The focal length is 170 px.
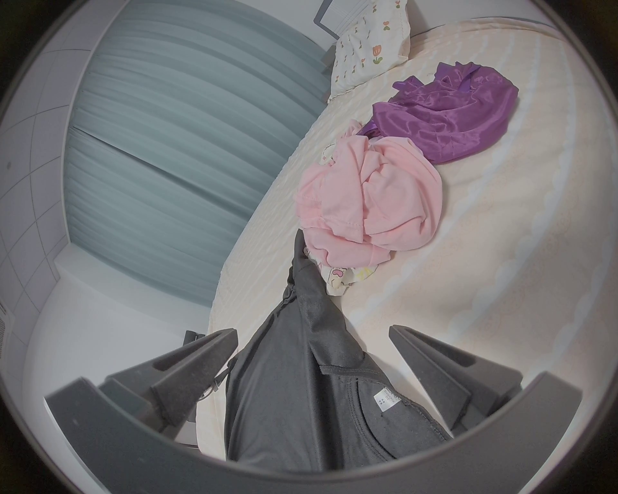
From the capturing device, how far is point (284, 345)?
27.5 centimetres

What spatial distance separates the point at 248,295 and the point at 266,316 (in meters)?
0.197

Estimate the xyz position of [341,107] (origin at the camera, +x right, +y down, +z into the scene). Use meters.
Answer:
(0.149, -0.629, 0.608)

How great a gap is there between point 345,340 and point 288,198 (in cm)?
55.0

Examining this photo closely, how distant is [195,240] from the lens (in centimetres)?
161.2

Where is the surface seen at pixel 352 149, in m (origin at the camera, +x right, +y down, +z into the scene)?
(0.048, -0.107, 0.163)

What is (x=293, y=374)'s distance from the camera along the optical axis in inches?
8.83

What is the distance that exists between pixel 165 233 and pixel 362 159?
2.080 metres

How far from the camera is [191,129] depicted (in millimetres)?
994

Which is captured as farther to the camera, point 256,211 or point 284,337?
point 256,211

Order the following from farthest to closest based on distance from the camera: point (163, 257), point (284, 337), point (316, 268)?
1. point (163, 257)
2. point (284, 337)
3. point (316, 268)

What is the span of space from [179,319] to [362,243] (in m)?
2.723

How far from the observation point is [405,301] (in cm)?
15.4

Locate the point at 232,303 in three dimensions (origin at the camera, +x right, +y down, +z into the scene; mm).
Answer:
(-345, 254, 693)

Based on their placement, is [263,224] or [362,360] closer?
[362,360]

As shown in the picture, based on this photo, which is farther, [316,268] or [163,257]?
[163,257]

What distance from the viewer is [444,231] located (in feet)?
0.471

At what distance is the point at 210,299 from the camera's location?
221.9 centimetres

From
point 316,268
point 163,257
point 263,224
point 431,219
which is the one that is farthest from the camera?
point 163,257

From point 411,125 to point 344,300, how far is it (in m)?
0.261

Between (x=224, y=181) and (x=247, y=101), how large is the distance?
0.695 m

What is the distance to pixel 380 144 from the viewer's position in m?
0.173

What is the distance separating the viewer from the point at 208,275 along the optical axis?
76.25 inches
